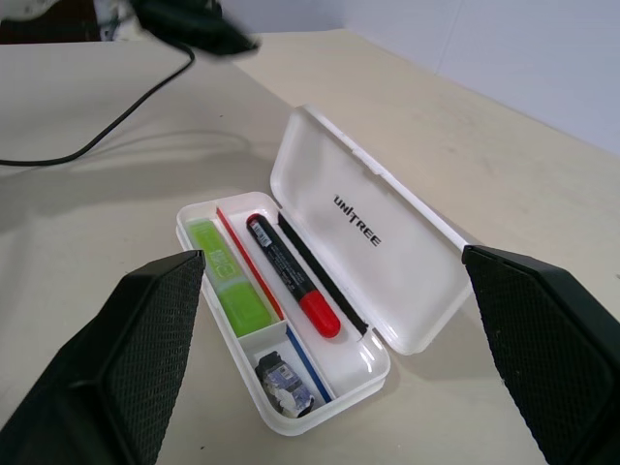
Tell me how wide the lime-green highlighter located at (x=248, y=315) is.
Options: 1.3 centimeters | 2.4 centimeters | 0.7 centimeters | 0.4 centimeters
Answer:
2.4 centimeters
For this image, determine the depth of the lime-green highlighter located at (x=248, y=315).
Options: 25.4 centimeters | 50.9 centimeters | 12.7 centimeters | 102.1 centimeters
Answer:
25.4 centimeters
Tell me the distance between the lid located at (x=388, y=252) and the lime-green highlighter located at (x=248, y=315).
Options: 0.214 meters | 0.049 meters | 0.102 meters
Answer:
0.102 meters
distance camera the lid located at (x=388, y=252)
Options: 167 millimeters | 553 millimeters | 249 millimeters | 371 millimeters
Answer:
249 millimeters
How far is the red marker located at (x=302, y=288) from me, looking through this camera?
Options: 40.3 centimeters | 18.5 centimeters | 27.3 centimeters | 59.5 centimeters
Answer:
27.3 centimeters
